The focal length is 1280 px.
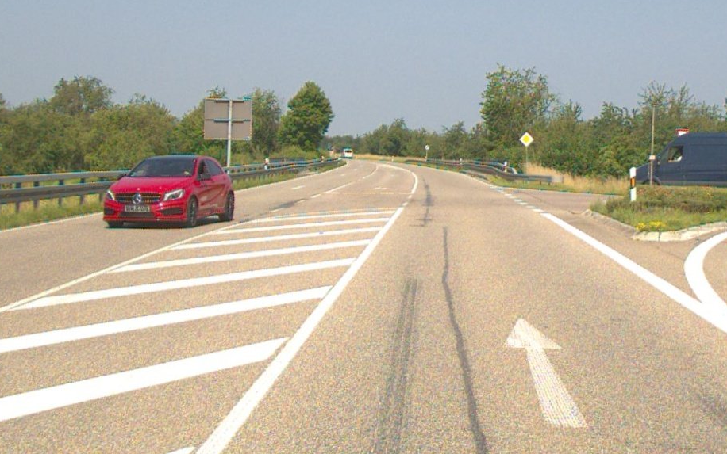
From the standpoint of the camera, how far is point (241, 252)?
2029 cm

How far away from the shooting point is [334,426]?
7.54 meters

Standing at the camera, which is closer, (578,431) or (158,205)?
(578,431)

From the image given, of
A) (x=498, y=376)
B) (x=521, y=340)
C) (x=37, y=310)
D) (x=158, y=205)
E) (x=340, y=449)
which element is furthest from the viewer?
(x=158, y=205)

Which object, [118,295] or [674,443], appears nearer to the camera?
[674,443]

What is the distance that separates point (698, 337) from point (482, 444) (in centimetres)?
497

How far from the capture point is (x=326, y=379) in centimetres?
914

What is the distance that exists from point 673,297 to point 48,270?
8.16 meters

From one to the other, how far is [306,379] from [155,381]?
1018 mm

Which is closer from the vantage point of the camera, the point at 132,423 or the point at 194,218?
the point at 132,423

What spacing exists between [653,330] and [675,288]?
3.94 meters

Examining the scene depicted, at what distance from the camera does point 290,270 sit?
1728 cm

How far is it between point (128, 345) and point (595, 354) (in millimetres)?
3754

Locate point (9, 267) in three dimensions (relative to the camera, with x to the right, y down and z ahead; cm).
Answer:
(-479, 51, 1784)

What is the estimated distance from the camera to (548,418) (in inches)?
305

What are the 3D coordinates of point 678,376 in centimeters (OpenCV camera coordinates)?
(229, 104, 926)

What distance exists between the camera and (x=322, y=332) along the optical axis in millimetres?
11388

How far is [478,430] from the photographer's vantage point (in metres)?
7.36

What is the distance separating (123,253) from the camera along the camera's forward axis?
65.4 feet

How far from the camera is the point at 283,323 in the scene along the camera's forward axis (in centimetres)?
1195

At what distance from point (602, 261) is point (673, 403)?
11259mm

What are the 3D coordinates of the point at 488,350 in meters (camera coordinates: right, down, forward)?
(1.01, 0.95, 10.38)

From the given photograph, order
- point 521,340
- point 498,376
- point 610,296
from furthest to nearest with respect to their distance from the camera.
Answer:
point 610,296
point 521,340
point 498,376
